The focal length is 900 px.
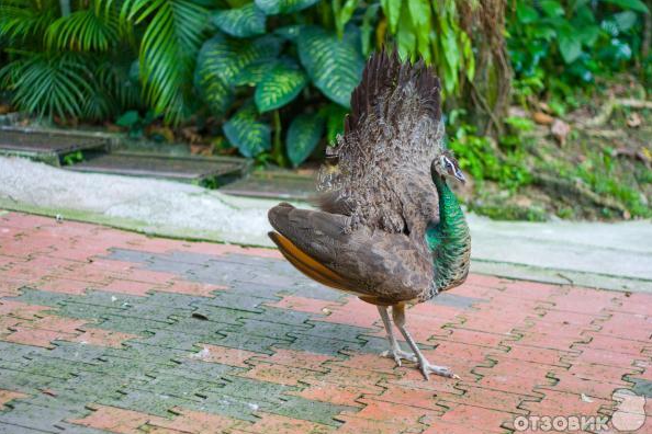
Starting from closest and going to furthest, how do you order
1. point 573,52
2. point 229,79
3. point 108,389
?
point 108,389 < point 229,79 < point 573,52

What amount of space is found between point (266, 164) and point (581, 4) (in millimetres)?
3839

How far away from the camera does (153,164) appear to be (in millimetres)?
7069

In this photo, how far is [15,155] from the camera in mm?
6988

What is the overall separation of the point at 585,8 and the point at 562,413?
20.7 feet

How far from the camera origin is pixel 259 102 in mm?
6873

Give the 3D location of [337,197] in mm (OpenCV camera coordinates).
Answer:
(55, -91, 4266)

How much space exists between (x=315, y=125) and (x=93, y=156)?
1841mm

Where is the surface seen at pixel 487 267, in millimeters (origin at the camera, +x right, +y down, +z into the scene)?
(970, 306, 5381)

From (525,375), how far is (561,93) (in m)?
5.42

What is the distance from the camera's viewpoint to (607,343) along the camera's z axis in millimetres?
4353

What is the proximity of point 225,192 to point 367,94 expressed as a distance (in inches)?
106

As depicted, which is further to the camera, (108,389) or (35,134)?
(35,134)

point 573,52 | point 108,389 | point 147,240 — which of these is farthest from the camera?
point 573,52

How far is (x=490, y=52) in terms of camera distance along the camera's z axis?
295 inches

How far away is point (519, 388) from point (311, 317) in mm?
1220

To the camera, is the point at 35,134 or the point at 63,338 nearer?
the point at 63,338

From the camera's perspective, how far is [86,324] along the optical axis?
14.3 feet

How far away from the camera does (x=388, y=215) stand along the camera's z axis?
4027 millimetres

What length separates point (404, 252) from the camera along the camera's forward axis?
388 centimetres

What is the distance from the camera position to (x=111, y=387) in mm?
3682

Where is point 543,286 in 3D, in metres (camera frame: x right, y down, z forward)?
(1.25, 0.40, 5.16)

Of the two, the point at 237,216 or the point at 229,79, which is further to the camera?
the point at 229,79
